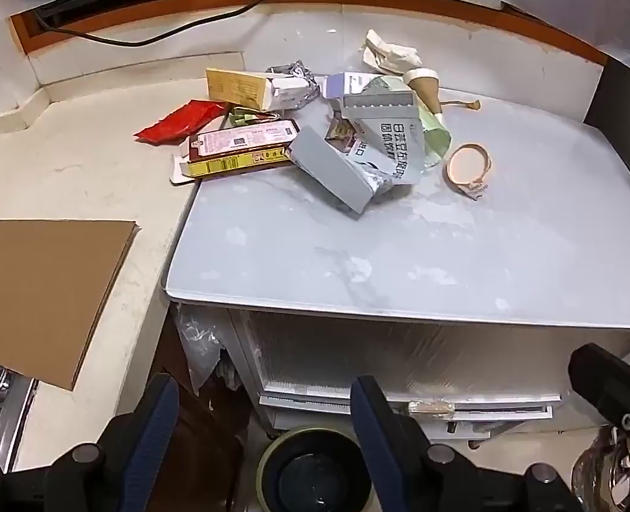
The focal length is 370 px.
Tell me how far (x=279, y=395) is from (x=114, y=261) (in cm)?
34.5

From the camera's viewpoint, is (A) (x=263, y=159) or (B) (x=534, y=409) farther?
(B) (x=534, y=409)

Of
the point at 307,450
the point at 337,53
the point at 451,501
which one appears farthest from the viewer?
the point at 307,450

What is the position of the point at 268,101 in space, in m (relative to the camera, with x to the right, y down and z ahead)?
(-0.049, -0.178, 0.404)

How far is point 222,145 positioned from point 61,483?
37.0 centimetres

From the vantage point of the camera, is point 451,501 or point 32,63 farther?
point 32,63

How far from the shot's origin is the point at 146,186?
15.20 inches

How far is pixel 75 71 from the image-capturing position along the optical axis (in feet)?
1.68

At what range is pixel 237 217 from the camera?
368 mm

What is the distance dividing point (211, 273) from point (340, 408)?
0.35 metres

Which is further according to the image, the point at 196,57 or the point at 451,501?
the point at 196,57

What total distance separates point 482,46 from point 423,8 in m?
0.11

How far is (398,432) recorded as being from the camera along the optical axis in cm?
8.8

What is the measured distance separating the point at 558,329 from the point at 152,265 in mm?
411

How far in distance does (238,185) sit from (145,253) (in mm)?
127

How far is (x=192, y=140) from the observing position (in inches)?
15.40

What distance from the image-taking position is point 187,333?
13.83 inches

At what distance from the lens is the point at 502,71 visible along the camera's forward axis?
19.95 inches

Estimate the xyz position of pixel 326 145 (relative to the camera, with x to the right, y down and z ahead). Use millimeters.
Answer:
(13, -107, 351)

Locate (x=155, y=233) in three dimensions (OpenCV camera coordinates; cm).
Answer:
(-15.3, -2.4, 34.0)

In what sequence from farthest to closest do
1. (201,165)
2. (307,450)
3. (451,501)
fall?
(307,450) → (201,165) → (451,501)

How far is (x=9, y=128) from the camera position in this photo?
0.51 metres

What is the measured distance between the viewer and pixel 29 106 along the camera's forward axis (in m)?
0.51
